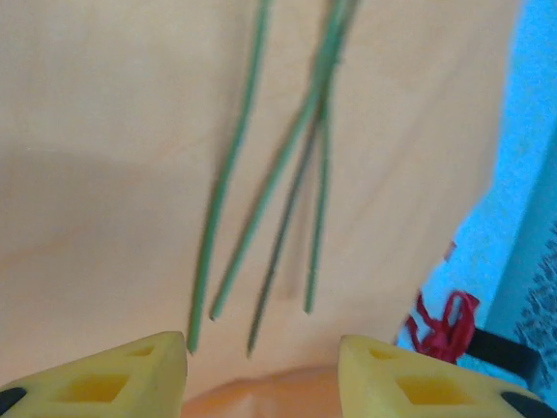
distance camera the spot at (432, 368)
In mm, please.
~74 mm
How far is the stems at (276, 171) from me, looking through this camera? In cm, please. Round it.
~23 cm
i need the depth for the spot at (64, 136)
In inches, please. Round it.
~6 in
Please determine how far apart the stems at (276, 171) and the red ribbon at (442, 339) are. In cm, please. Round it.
~38 cm
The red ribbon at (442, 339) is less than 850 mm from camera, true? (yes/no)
yes
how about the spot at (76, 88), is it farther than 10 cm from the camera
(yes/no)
yes
